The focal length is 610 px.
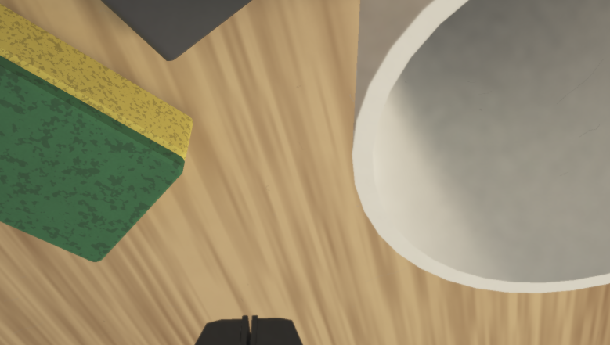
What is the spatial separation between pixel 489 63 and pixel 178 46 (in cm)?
8.5

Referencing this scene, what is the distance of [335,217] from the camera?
0.809 ft

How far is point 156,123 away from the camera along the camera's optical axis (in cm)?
19.6

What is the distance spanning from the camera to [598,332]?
0.304 m

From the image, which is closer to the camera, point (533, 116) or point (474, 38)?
point (533, 116)

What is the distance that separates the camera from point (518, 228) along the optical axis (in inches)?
4.63

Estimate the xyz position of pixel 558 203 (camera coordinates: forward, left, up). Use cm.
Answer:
(12.0, -5.0, -0.6)

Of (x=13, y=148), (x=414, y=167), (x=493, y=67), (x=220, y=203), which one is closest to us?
(x=414, y=167)

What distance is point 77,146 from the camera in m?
0.185

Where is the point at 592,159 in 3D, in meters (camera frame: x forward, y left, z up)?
(0.123, -0.058, 0.003)

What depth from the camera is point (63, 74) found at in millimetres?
181

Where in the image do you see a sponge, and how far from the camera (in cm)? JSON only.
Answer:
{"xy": [68, 138], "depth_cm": 18.3}

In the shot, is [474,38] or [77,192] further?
[77,192]

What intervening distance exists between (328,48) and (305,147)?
0.042 meters

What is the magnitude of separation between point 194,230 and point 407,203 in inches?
6.21

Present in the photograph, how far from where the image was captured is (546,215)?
119mm

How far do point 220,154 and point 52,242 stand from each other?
6.6 centimetres

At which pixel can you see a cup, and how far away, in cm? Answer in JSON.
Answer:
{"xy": [503, 131], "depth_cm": 13.6}

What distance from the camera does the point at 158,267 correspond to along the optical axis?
0.267 m
